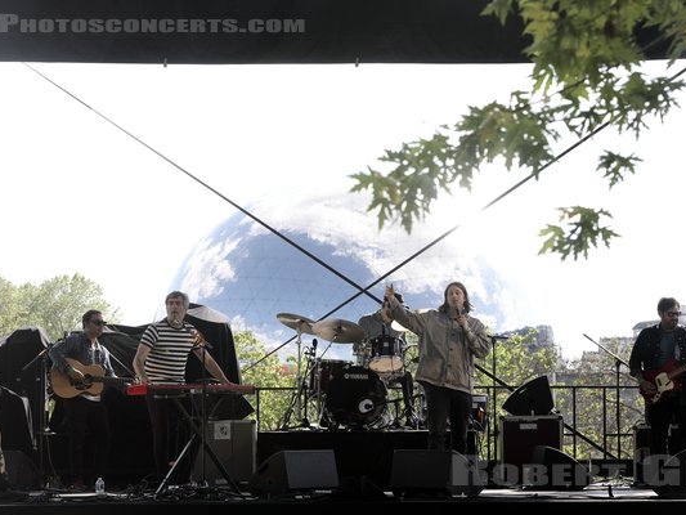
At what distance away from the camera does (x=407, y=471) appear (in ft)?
34.5

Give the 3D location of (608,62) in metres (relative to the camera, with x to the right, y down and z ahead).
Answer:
(1.17, -0.86, 5.58)

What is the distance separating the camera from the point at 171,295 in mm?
11151

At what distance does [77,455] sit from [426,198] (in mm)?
7855

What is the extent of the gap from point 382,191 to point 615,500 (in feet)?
17.1

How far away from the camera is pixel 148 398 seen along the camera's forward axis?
11.5m

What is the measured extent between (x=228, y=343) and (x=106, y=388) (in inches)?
57.2

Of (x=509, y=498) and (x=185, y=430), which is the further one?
(x=185, y=430)

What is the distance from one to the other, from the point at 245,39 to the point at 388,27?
1239 millimetres

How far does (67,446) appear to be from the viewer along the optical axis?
13300 millimetres

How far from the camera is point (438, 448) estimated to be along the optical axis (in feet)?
36.0

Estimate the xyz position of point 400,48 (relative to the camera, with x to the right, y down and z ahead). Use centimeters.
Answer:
(51, -185, 1121)

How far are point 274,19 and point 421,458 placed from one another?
154 inches

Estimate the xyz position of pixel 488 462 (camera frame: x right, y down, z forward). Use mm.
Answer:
(1402, 1979, 12234)

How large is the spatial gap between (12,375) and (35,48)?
414 centimetres

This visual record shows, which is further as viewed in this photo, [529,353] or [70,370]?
[529,353]

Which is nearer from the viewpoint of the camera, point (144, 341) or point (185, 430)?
point (144, 341)

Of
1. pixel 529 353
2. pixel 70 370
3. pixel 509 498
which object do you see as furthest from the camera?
pixel 529 353

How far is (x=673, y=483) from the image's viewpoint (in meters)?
10.7

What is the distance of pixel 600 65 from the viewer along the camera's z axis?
5.57m

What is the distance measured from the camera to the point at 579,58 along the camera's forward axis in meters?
5.54

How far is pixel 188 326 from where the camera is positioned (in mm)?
11345

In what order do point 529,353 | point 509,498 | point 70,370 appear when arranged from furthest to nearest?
point 529,353 > point 70,370 > point 509,498
